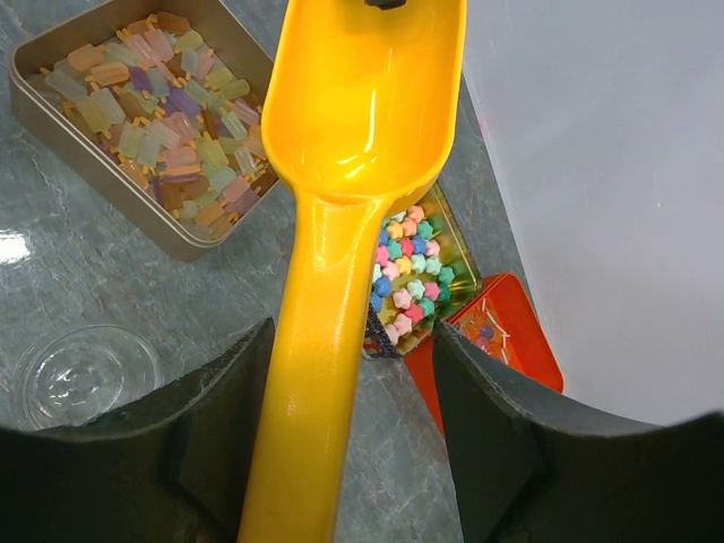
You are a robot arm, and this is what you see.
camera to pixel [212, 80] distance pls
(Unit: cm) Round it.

42 cm.

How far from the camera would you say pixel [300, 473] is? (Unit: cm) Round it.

I'd estimate 10 cm.

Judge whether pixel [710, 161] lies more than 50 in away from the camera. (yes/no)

no

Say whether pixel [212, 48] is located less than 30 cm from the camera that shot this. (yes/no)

no

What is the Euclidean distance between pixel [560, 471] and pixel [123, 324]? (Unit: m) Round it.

Roughly 0.36 m in a straight line.

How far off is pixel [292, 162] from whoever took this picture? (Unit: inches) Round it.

Depth: 6 in.

